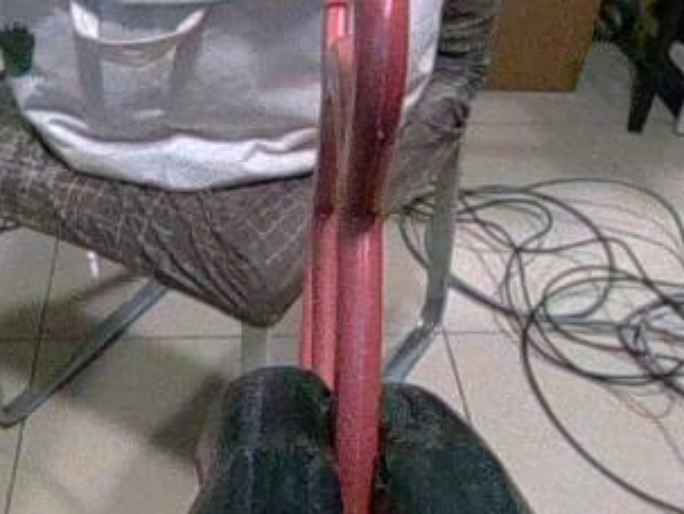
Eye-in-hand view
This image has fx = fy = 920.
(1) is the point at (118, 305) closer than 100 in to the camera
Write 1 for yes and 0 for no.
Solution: 1
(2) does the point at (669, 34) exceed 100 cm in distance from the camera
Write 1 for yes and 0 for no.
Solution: 1
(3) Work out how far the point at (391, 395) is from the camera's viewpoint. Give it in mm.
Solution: 87 mm
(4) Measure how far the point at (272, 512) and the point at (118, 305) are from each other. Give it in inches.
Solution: 44.1 in
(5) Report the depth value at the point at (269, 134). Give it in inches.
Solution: 27.8 in
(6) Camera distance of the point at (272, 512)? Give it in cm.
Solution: 6.6 cm
